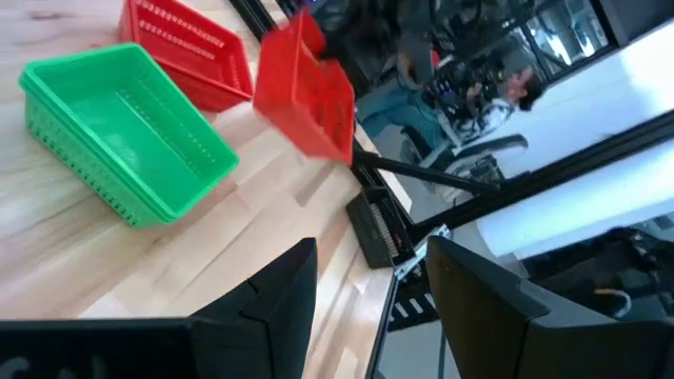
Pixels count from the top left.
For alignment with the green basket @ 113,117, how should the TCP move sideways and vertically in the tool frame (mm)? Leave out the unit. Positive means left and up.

+245, +10

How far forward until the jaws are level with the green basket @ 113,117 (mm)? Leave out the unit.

256

